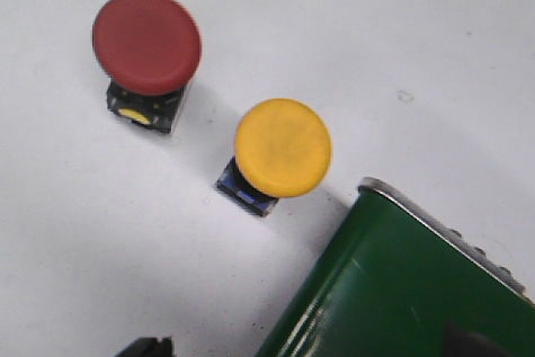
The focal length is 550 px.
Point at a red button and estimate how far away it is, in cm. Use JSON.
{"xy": [146, 43], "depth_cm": 20.0}
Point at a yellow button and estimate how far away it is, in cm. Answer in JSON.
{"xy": [282, 144], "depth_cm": 21.0}
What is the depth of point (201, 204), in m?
0.273
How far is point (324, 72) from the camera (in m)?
0.293
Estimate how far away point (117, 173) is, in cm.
26.5
